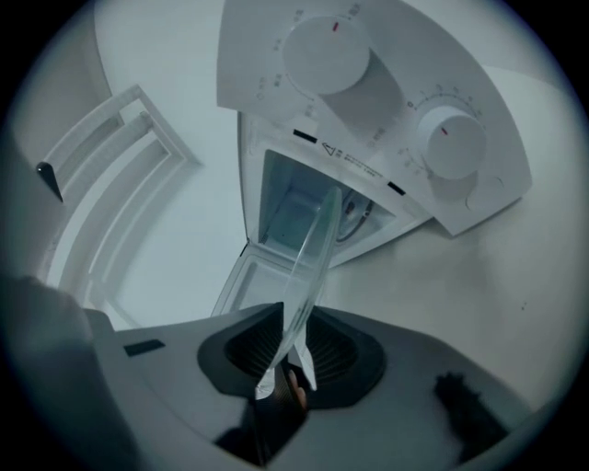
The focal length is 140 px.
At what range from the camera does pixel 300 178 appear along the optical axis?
0.45m

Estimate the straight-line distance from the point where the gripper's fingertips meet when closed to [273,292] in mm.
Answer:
260

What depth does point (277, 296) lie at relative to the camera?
1.118 ft

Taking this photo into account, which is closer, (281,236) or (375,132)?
(375,132)

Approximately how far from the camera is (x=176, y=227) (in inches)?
21.73

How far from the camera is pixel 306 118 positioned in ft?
0.23

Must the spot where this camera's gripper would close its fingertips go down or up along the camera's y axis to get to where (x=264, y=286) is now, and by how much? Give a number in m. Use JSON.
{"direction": "down", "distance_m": 0.081}

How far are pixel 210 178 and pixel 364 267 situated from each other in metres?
0.84

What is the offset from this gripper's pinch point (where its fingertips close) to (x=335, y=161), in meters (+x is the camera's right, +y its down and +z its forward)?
(0.044, -0.122, 0.012)

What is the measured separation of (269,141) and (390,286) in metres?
0.24

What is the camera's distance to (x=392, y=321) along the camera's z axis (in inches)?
5.53

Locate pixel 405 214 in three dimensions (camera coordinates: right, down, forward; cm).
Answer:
(12.9, -2.3, 13.7)

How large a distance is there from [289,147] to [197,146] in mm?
770

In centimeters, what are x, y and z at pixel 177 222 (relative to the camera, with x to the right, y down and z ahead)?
(-58.2, -6.2, 56.2)

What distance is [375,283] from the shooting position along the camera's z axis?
0.20m

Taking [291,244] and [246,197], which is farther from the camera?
[291,244]

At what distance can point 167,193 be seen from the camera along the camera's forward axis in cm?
59.9

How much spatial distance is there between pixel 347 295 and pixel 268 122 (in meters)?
0.30

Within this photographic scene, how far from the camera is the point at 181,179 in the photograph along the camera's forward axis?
64.5 centimetres

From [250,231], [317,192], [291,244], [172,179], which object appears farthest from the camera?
[172,179]

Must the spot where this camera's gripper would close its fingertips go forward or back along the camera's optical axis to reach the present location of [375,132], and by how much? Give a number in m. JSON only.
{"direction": "back", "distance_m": 0.045}

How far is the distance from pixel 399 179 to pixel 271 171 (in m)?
0.14

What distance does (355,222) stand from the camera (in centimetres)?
26.4

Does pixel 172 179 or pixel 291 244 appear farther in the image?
pixel 172 179

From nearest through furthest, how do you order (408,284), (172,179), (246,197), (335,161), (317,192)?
(335,161)
(408,284)
(246,197)
(317,192)
(172,179)

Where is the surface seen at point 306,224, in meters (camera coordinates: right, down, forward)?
(0.038, -0.036, 0.457)

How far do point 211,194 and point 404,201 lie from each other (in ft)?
2.60
